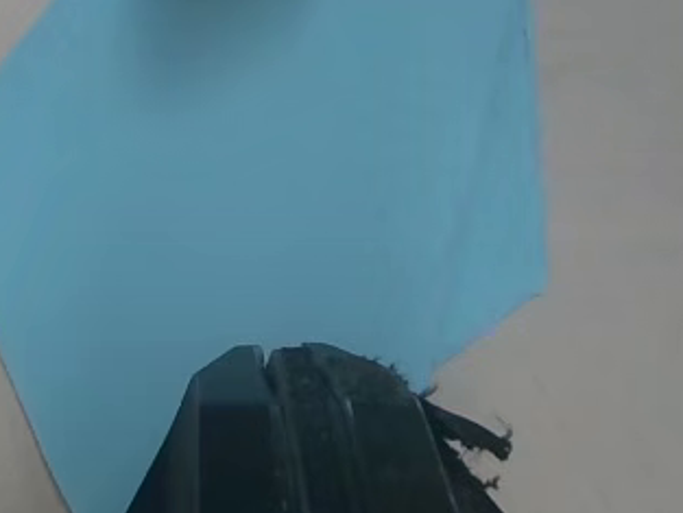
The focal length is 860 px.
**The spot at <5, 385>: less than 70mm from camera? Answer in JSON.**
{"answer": false}

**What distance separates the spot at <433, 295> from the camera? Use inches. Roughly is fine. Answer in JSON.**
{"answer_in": 4}

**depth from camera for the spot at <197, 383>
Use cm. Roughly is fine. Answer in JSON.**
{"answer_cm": 8}

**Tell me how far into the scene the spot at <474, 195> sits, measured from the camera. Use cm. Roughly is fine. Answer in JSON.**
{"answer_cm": 12}

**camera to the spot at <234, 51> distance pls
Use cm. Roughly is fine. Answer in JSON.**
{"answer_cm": 13}

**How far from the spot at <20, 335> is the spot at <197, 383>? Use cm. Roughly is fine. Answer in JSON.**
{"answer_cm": 3}

